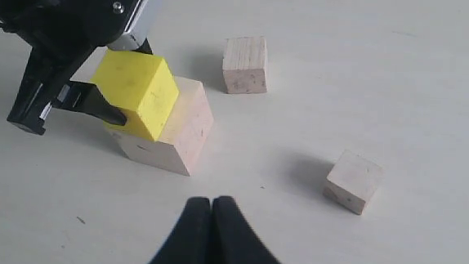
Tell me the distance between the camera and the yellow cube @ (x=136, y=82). around 14.3 inches
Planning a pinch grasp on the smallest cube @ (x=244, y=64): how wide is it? around 2.0 inches
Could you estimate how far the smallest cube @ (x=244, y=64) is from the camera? around 18.3 inches
